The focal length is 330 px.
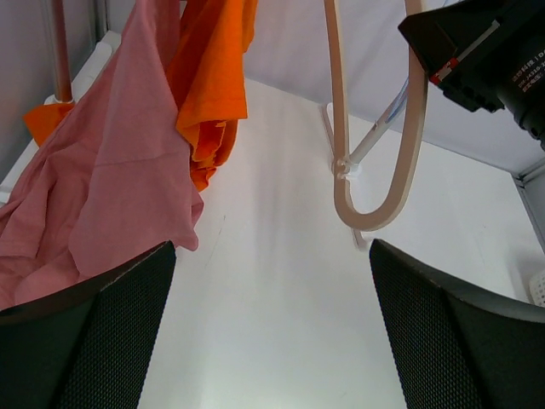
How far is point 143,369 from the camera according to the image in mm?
114

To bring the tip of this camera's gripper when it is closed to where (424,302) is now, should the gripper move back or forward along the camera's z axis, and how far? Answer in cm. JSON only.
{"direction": "back", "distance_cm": 5.4}

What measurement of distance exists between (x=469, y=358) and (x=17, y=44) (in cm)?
59.7

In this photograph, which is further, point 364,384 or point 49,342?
point 364,384

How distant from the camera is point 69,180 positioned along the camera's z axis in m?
0.47

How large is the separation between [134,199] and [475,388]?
11.52 inches

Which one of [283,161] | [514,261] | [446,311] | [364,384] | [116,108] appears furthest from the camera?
[514,261]

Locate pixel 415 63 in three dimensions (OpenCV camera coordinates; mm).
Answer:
(116, -119, 273)

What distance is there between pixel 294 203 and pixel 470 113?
546 millimetres

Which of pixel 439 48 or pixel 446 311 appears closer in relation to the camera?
pixel 446 311

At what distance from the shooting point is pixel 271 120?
71.6 cm

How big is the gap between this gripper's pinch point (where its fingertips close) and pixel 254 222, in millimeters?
420

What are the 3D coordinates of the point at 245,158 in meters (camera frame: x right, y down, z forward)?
(-0.057, -0.092, 0.635)

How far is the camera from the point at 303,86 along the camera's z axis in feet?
2.58

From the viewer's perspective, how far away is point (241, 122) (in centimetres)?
68.1

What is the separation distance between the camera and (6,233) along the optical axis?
0.40 meters

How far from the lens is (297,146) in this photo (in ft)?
2.30

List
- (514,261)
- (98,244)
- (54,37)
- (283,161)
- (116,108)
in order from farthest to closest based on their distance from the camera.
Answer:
1. (514,261)
2. (283,161)
3. (54,37)
4. (98,244)
5. (116,108)

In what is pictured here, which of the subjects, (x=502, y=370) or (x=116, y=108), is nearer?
(x=502, y=370)

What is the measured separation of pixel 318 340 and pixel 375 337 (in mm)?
103

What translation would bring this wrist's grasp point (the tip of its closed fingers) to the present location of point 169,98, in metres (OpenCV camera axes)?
(-0.070, -0.091, 0.075)

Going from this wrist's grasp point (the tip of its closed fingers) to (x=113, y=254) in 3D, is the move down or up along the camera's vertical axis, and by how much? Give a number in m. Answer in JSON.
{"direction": "down", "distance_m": 0.033}

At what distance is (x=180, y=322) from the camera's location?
0.45 m

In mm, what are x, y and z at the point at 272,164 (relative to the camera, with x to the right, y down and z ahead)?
(-7, -84, 651)

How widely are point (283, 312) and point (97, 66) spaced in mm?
549

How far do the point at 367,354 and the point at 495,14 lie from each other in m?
0.46

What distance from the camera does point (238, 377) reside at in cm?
43.6
